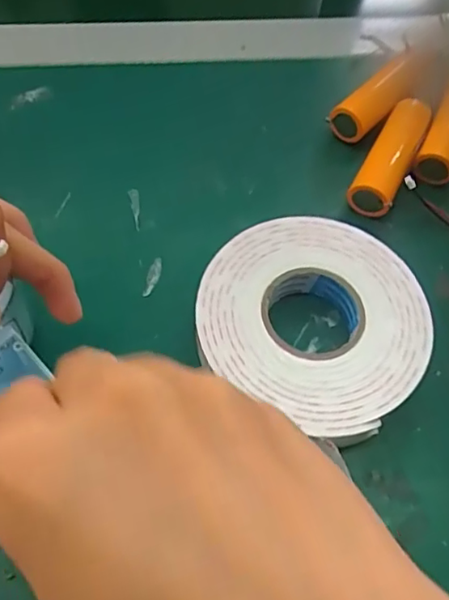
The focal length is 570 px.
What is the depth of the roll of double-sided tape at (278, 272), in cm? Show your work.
Endpoints: (217, 252), (418, 386)
Real size ≈ 10.5 cm
Apparent size = √((418 − 217)² + (386 − 252)²) = 242 px
Depth = focal length × real size ÷ apparent size = 570 × 10.5 ÷ 242 = 24.7 cm
